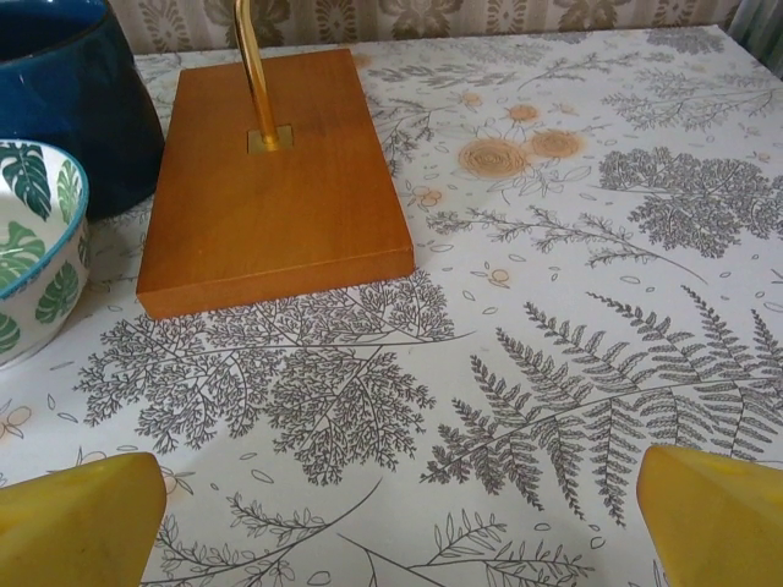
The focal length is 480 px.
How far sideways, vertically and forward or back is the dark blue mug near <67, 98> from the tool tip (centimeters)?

left 14.6, then up 6.1, then forward 16.0

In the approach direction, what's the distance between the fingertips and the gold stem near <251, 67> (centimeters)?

19.3

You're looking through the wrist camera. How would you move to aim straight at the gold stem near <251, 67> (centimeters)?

left 7.1, then up 7.3

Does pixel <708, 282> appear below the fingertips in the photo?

no

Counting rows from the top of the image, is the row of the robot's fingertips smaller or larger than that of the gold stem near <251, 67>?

larger

